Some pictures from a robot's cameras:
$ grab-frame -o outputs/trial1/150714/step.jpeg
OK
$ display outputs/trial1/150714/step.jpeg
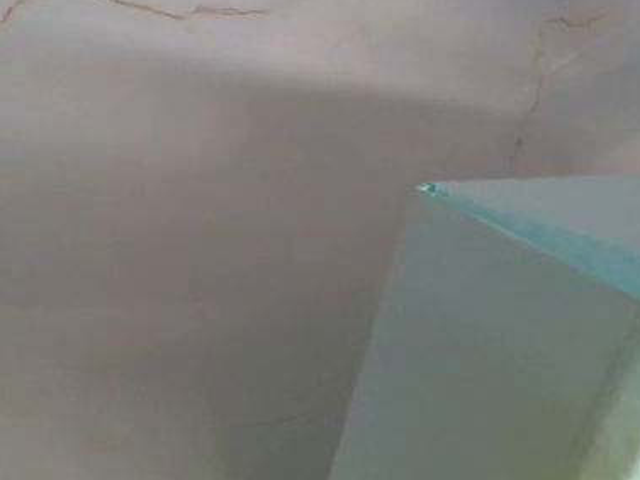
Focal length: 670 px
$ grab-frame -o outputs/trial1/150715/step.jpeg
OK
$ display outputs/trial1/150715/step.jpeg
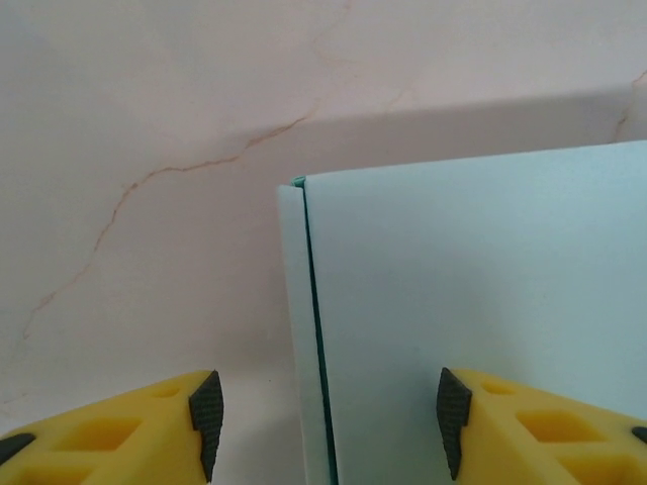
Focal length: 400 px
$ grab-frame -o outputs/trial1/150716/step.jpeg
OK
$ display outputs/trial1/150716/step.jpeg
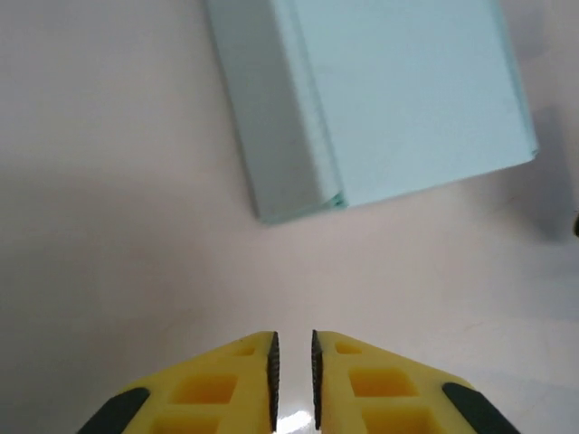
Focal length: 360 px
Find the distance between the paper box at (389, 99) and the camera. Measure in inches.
4.9 inches
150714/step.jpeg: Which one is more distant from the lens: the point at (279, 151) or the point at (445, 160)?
the point at (445, 160)
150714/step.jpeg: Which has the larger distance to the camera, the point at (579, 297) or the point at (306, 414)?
the point at (306, 414)
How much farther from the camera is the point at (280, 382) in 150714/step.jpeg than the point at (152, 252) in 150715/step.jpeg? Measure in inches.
1.2 inches
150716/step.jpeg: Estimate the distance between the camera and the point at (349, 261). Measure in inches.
6.2 inches
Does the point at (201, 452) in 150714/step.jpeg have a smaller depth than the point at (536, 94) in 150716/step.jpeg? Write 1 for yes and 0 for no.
1
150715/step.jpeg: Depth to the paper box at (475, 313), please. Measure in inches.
4.4 inches
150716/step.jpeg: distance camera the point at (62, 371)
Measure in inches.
3.7 inches
